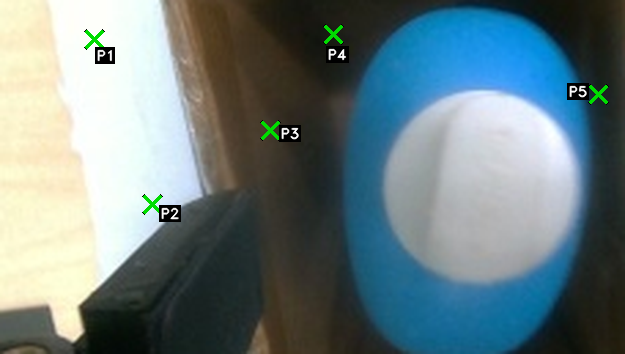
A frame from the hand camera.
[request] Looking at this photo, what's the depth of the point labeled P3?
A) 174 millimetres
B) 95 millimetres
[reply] A
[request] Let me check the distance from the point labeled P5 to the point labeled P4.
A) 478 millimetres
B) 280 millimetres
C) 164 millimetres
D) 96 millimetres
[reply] C
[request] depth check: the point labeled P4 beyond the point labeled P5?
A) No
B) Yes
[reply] B
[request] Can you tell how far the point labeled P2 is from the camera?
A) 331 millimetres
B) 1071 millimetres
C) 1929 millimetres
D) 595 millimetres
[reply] A
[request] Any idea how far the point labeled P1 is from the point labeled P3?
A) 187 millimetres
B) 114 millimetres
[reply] A
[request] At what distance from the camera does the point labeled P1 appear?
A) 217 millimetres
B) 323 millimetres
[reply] B
